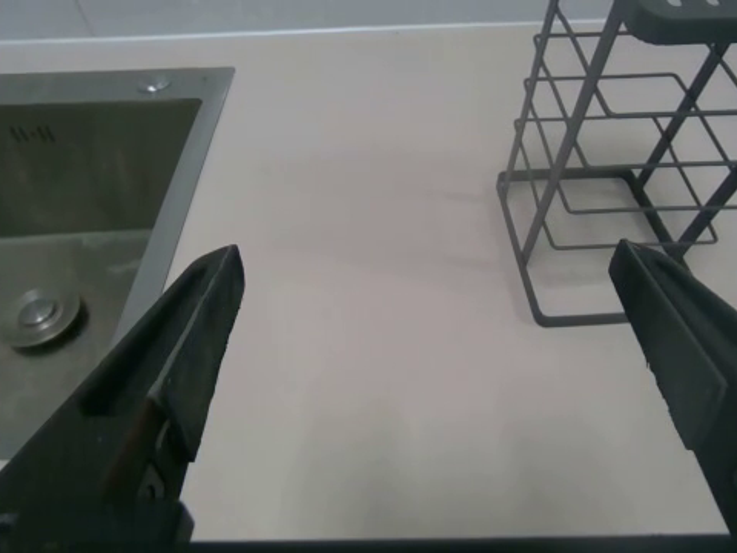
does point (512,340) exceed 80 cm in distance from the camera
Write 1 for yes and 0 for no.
0

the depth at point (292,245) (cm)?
Close to 39.0 cm.

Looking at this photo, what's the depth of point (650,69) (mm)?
About 556 mm from the camera.

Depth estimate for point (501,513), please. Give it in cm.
Estimated at 25.8 cm.

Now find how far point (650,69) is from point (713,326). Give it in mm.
Roughly 587 mm.

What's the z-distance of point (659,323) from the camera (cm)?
Looks like 10.2 cm.

